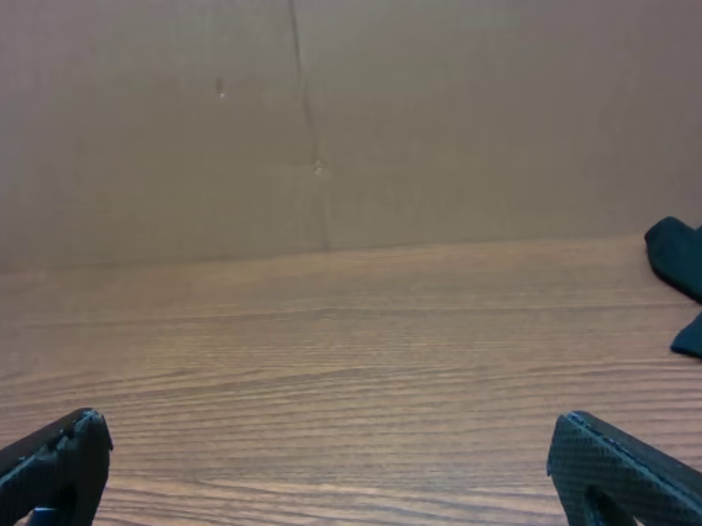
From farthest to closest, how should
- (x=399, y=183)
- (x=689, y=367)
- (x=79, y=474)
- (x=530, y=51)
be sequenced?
(x=399, y=183) > (x=530, y=51) > (x=689, y=367) > (x=79, y=474)

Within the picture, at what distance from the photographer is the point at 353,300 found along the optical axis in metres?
0.52

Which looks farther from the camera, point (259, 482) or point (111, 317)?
point (111, 317)

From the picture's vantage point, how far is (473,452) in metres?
0.32

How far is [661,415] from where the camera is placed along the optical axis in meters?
0.33

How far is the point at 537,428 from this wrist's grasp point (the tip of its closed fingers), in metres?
0.28

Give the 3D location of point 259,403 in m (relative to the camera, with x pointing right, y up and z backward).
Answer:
(-0.075, -0.115, -0.384)

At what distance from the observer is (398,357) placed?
42.2 cm

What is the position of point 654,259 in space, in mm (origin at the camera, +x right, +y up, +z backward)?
(316, 4, -506)

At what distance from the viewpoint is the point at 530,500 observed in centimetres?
28.3

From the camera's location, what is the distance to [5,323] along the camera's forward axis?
56.2cm

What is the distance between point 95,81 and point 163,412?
0.42 meters

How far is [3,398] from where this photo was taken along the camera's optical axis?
1.400ft

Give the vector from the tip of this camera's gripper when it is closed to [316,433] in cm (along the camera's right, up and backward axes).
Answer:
(-2.1, -9.1, -25.5)

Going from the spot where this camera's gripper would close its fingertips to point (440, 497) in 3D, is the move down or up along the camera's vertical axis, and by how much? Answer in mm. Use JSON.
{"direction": "down", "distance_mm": 108}

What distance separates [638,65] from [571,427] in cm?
55.2

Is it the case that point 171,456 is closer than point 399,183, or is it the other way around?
point 171,456

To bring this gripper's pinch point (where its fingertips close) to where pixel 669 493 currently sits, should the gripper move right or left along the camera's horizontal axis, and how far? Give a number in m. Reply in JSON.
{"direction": "right", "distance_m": 0.048}

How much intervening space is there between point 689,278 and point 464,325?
0.21 metres

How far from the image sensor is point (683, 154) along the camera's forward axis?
547 millimetres

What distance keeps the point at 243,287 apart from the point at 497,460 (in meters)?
0.37

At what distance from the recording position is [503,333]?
1.433 ft

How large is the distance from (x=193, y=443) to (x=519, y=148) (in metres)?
0.47

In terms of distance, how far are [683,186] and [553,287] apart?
0.719 feet

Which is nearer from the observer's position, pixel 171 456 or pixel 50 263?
pixel 171 456

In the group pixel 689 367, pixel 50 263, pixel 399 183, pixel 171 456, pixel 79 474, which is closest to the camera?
pixel 79 474

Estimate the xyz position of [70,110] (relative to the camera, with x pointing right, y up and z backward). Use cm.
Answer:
(-35.7, 19.5, -58.3)
